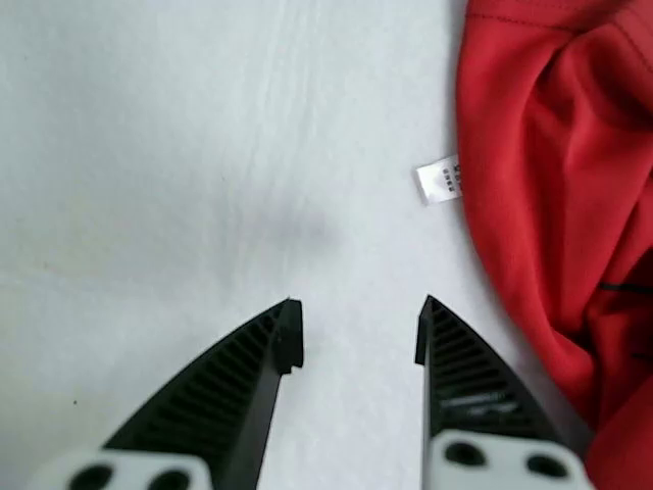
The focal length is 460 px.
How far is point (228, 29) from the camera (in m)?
0.182
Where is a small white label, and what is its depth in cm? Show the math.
Position in the image: (441, 180)
Opposite edges: (419, 188), (459, 175)
Span in pixels = sqrt((459 - 419)^2 + (188 - 175)^2) = 42 px
True span: about 1.7 cm
Distance = focal length * true span / span in pixels = 460 * 1.7 / 42 = 18.6 cm
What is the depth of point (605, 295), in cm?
17.3
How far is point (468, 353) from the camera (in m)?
0.105
